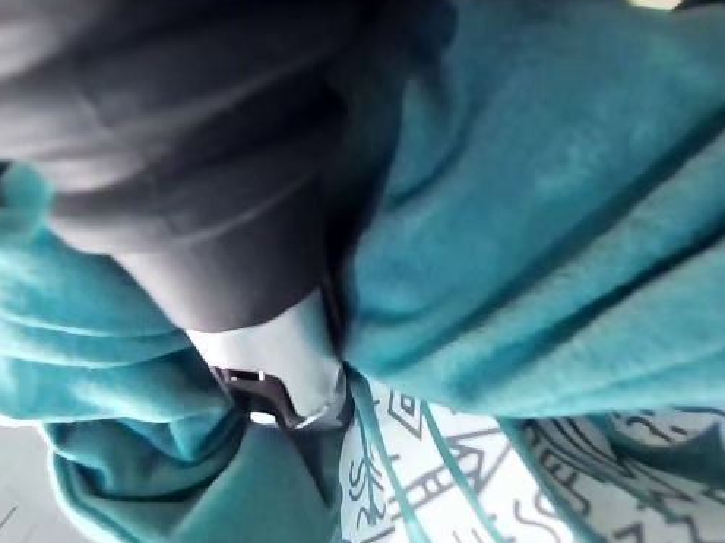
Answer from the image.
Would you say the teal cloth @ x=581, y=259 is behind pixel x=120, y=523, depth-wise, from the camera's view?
no

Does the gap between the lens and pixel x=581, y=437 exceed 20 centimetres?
no

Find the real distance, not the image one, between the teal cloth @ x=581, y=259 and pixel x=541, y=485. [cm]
3.8 centimetres

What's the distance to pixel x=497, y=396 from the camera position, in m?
0.070 metres

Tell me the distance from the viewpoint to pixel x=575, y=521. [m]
0.073 metres

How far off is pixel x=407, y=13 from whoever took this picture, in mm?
62 millimetres

